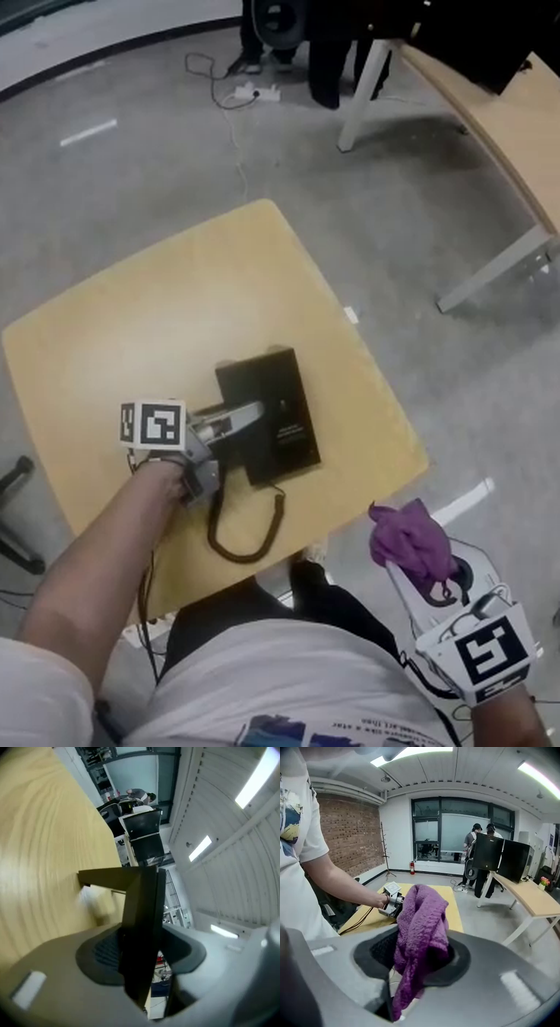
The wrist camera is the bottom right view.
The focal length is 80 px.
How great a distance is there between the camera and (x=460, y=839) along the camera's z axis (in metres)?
2.236

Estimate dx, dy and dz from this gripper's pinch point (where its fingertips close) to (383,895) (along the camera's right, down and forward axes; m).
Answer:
(-0.145, -0.011, 0.239)

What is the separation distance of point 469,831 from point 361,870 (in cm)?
330.6

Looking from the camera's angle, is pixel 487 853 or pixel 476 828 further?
pixel 476 828

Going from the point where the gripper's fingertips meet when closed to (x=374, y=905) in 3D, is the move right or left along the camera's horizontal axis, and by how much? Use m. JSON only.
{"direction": "left", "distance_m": 0.177}

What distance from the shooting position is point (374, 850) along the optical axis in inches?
87.58

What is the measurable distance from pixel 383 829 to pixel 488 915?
138.45 inches

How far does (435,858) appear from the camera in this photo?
2.698 m

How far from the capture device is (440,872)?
262.0 cm

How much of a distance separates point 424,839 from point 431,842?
239 millimetres

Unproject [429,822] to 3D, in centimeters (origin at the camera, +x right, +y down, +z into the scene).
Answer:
(32.3, -197.9, 217.0)

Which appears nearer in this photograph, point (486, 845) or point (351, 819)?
point (486, 845)

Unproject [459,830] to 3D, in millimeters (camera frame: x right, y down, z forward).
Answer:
(1200, -1688, 2117)

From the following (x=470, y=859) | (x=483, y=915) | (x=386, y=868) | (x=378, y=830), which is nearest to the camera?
(x=483, y=915)

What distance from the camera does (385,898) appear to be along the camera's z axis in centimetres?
34.0

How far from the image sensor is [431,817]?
2.060 metres

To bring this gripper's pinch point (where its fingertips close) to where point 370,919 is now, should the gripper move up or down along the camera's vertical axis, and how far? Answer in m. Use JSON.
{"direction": "down", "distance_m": 0.123}

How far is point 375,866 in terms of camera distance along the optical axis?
2.421m

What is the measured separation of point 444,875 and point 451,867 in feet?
1.189

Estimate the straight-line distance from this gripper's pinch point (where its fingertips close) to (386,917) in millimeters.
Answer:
350

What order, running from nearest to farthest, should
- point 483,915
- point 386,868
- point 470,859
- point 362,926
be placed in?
point 362,926 → point 483,915 → point 470,859 → point 386,868

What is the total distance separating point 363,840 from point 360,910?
2220 millimetres

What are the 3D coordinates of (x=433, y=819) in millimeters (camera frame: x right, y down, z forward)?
(438, -2038, 2107)

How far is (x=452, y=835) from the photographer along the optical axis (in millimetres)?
2241

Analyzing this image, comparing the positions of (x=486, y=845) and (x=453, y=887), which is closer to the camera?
(x=486, y=845)

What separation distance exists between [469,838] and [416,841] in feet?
5.347

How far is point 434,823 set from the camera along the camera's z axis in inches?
85.51
